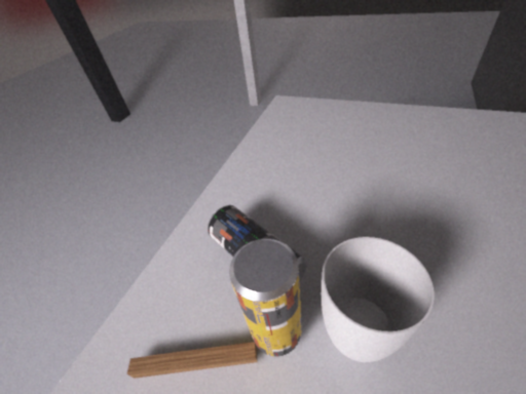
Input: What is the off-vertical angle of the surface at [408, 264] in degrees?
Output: 0
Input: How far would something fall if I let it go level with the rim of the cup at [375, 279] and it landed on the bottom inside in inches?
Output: 3.9
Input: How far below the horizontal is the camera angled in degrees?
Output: 44
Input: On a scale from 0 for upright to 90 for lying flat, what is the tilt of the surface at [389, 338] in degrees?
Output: 1
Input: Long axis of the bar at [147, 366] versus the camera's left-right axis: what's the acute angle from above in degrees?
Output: 5
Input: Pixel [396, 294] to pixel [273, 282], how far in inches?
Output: 6.0
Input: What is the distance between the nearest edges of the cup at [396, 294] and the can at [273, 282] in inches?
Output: 0.7
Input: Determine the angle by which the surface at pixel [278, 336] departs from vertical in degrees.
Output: 0
